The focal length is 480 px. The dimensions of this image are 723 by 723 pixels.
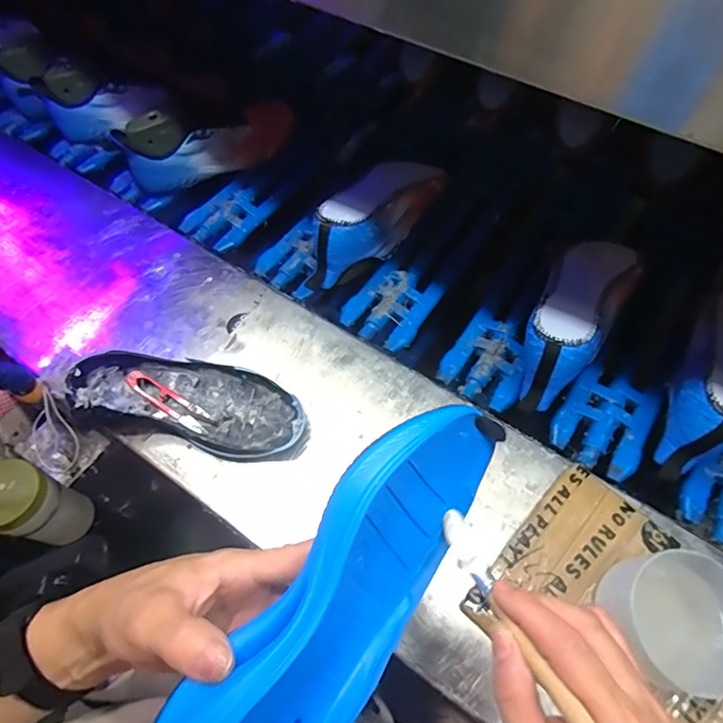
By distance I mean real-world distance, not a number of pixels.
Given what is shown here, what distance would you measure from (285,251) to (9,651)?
20.36 inches

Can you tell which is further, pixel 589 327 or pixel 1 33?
pixel 1 33

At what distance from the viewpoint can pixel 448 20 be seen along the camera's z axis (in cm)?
77.5

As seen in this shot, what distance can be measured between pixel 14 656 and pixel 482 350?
0.51m

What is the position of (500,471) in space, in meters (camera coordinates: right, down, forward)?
(0.139, 0.110, 0.484)

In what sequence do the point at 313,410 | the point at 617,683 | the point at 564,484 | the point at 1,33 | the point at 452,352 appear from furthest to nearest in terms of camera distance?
the point at 1,33 > the point at 452,352 > the point at 313,410 > the point at 564,484 > the point at 617,683

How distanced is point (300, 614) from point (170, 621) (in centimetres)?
6.8

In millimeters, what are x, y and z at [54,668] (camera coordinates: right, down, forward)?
(-195, 195, 307)

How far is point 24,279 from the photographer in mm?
608

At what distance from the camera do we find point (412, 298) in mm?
629

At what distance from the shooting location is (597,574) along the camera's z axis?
0.43 m

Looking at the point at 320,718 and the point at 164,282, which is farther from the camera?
the point at 164,282

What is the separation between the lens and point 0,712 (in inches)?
12.43

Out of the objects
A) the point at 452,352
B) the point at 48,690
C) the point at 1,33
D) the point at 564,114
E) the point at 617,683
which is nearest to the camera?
the point at 617,683

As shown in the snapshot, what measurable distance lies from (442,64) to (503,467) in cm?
70.8

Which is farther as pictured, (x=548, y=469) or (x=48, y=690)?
(x=548, y=469)

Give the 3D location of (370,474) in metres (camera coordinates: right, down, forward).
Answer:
(0.005, 0.063, 0.269)

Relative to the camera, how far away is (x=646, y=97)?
1.696ft

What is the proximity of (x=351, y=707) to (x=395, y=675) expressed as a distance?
343mm

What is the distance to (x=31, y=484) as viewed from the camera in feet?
1.75

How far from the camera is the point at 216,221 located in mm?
706

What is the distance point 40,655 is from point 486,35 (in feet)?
3.16

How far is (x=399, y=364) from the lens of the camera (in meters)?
0.54
